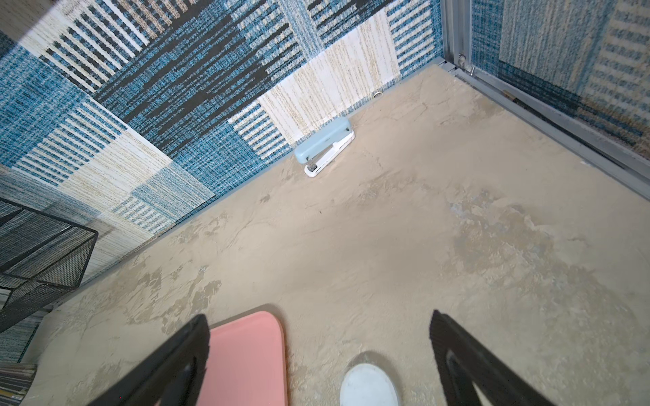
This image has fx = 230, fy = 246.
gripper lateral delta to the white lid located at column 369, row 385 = 4.4 cm right
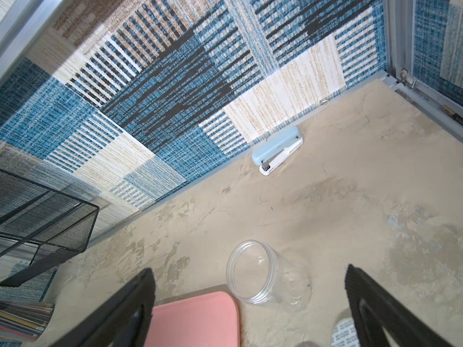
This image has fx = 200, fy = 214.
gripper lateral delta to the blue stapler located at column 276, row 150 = 4.6 cm right
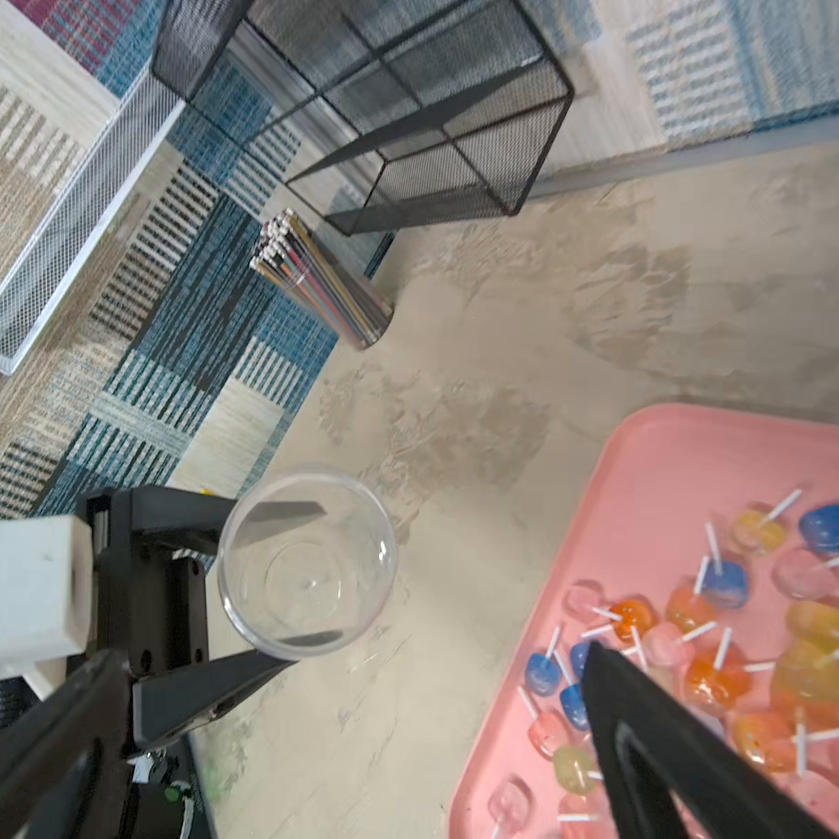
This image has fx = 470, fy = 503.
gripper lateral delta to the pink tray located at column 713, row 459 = 21.5 cm right
